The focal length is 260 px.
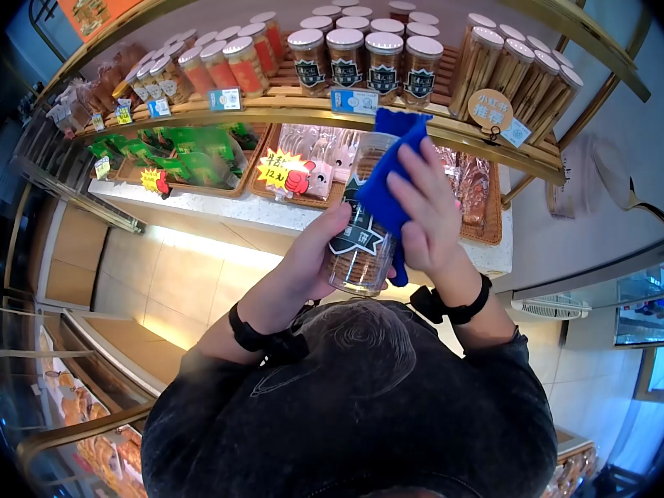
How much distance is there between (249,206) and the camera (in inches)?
33.52

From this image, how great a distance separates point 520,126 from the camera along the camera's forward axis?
340 millimetres

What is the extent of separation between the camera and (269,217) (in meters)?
0.836

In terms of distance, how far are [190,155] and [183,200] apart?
0.804 feet

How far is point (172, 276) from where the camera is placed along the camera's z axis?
5.199 ft

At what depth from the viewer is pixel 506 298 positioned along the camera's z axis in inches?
38.04

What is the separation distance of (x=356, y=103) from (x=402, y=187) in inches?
12.86

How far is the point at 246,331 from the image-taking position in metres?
0.284

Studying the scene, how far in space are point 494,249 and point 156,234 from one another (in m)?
2.266

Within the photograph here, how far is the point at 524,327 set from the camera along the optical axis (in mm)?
1016

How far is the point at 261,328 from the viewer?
0.934ft

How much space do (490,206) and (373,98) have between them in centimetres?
53.8

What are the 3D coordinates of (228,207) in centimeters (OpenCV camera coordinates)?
(-37.0, -14.6, 85.1)

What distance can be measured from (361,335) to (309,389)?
128mm

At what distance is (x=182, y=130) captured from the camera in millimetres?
720

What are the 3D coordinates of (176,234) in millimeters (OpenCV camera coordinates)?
(-1340, -120, 1915)

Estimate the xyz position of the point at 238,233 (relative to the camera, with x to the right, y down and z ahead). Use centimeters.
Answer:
(-41.6, -7.0, 108.9)

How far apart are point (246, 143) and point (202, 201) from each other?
282 mm
